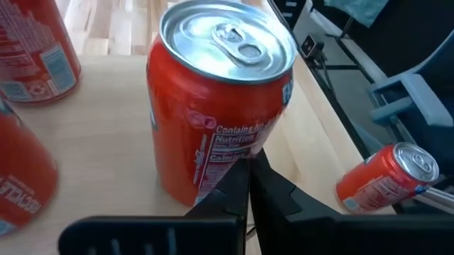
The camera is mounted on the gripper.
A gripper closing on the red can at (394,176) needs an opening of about 0.066 m.
